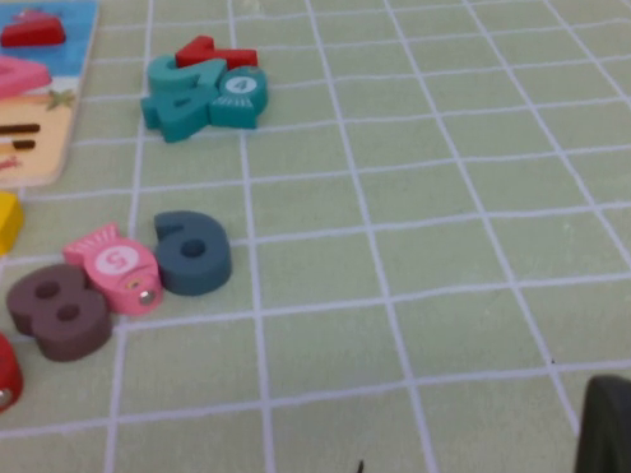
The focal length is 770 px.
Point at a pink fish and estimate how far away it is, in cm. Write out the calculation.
Pixel: (120, 267)
Edge pixels: (97, 289), (143, 246)
Apparent size = √((143 − 97)² + (289 − 246)²) = 63 px
Real size ≈ 2.5 cm
Distance = focal length × real size / apparent size = 770 × 2.5 / 63 = 30.6 cm
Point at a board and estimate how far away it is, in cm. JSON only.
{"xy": [9, 142], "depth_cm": 37.5}
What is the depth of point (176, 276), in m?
0.300
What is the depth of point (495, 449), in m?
0.256
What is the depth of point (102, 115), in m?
0.404
